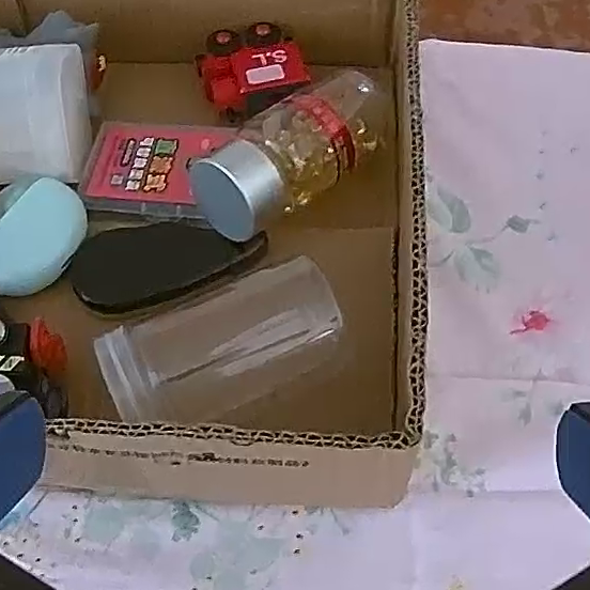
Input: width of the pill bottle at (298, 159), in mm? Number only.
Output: 42
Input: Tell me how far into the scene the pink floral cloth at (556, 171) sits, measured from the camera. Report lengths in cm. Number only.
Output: 40.0
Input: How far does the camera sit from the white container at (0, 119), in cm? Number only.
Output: 34.7
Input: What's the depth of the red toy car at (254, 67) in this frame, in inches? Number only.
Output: 15.3
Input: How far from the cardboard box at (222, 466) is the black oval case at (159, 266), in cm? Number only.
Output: 10.5
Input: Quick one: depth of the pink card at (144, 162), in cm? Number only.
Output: 37.3
